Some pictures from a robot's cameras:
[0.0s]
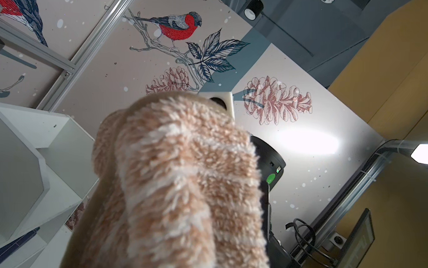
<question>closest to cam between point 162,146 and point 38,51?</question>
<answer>point 162,146</answer>
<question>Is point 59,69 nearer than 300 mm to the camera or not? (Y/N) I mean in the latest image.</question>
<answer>N</answer>
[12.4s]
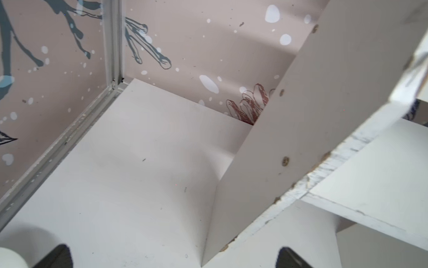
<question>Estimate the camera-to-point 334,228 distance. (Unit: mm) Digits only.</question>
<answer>470</answer>
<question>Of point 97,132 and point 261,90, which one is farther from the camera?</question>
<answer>point 261,90</answer>
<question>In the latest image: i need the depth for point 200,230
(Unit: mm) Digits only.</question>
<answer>372</answer>
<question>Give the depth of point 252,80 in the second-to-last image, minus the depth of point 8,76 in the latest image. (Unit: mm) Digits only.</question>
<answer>528</answer>
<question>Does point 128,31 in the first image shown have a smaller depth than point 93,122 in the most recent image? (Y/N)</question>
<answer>N</answer>
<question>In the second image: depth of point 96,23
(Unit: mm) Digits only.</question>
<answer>448</answer>
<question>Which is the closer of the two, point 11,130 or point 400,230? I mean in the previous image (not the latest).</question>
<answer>point 11,130</answer>
